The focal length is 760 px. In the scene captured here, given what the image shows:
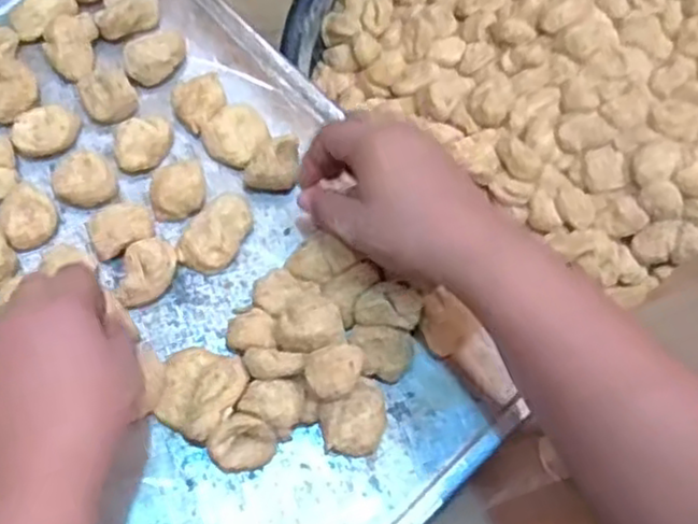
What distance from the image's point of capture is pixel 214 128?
1.639 feet

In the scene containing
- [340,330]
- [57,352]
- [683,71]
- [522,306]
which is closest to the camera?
[57,352]

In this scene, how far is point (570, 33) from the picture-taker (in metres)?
0.773

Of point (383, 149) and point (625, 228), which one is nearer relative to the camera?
point (383, 149)

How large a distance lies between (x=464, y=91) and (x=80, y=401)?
54.7 centimetres

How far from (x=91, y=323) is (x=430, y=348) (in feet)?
0.696

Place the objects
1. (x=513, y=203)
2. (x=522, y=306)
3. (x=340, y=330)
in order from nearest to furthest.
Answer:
1. (x=522, y=306)
2. (x=340, y=330)
3. (x=513, y=203)

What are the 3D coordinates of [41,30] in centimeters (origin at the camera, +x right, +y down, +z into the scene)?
(-21.1, -15.7, 50.2)

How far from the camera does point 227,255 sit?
1.548 ft

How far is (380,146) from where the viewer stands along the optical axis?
0.419 meters

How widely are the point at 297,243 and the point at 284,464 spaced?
0.466 ft

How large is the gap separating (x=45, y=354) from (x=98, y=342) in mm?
28

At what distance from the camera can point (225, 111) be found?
1.650 feet

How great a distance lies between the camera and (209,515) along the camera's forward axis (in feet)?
1.385

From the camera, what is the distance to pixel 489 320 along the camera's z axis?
40.1 centimetres

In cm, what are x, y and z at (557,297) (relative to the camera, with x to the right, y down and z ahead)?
(9.9, 1.8, 39.0)

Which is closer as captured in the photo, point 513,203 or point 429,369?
point 429,369

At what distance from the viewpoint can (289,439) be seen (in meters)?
0.439

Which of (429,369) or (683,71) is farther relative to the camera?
(683,71)

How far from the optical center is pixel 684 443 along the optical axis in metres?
0.355

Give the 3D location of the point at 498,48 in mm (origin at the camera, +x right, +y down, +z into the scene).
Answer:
(143, -211, 800)

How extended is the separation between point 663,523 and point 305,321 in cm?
20.2

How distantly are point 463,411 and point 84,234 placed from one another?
0.851 ft
